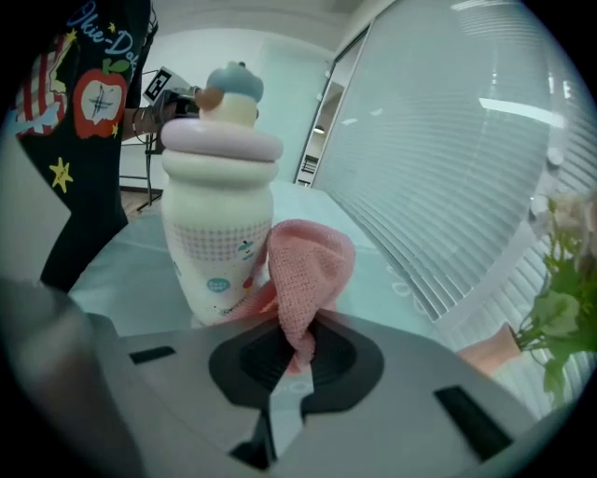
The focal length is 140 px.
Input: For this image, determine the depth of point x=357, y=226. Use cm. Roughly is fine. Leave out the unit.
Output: 52
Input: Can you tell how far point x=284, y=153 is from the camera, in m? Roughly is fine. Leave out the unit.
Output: 1.73
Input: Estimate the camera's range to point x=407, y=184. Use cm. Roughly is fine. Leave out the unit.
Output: 33
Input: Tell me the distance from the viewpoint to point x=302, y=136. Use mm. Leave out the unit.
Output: 1627
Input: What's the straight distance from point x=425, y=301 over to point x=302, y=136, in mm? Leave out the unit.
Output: 2048
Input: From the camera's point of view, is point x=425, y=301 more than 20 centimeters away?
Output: yep
